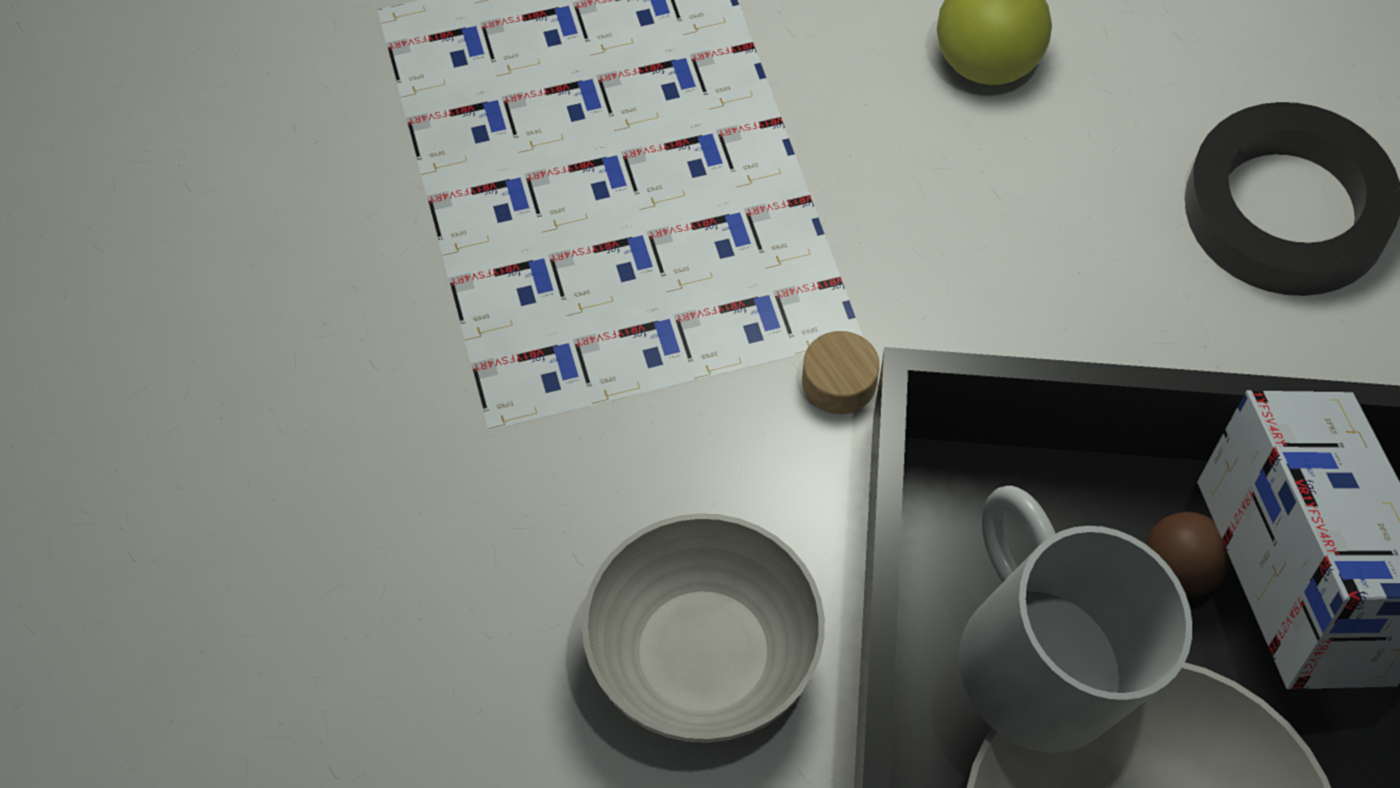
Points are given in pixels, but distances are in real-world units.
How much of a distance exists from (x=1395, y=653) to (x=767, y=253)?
40.0 cm

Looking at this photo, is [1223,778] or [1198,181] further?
[1198,181]

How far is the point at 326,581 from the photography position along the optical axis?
106.4cm

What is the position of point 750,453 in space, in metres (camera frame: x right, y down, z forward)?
(0.027, 0.032, 1.100)

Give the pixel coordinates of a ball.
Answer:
(1191, 551)

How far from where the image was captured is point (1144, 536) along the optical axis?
3.523 ft

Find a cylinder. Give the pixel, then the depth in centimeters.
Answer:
[840,372], 110.1 centimeters

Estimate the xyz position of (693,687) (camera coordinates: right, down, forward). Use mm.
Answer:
(-3, 146, 1032)

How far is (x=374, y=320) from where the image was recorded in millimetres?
1140

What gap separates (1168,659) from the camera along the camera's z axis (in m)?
0.93

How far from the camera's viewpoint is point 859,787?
0.96 meters

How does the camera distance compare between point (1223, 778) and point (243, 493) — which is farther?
point (243, 493)

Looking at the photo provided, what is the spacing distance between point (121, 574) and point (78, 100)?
309 mm

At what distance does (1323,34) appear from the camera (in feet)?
4.06

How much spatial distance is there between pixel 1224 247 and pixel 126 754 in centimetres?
63.7

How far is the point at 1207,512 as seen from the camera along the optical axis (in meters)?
1.08

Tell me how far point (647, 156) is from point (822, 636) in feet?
1.07

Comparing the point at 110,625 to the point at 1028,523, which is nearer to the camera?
the point at 1028,523

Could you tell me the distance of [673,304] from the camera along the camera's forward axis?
3.756 ft
